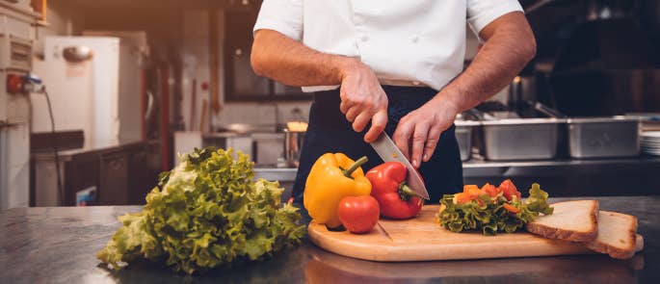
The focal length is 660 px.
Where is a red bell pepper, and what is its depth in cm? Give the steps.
Location: (393, 191)
Edge pixels: (378, 166), (410, 217)
Size in the image = sqrt((410 - 378)**2 + (217 - 166)**2) = 60 px
Actual size ~ 9.8 cm
Distance from the camera = focal length * actual size / size in the image = 660 * 9.8 / 60 = 107.8 cm
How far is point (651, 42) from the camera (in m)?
2.980
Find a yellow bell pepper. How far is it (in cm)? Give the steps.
Location: (333, 186)
Edge pixels: (311, 217), (362, 157)
Size in the image = sqrt((362 - 311)**2 + (217 - 157)**2) = 79 px
Actual size ~ 12.2 cm
Distance from the camera = focal length * actual size / size in the image = 660 * 12.2 / 79 = 101.9 cm
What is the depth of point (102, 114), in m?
3.098
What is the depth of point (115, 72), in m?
3.085
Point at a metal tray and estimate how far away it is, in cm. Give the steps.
Location: (521, 139)
Edge pixels: (484, 142), (557, 135)
Size in the image = sqrt((557 - 484)**2 + (142 - 135)**2) = 73 px
Actual size ~ 25.3 cm
Distance from the camera = focal length * actual size / size in the image = 660 * 25.3 / 73 = 228.7 cm
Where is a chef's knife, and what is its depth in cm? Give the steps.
Location: (397, 156)
Edge pixels: (378, 138), (428, 199)
Size in the image = sqrt((428 - 378)**2 + (199 - 138)**2) = 79 px
Actual size ~ 13.2 cm
Distance from the camera = focal length * actual size / size in the image = 660 * 13.2 / 79 = 110.3 cm
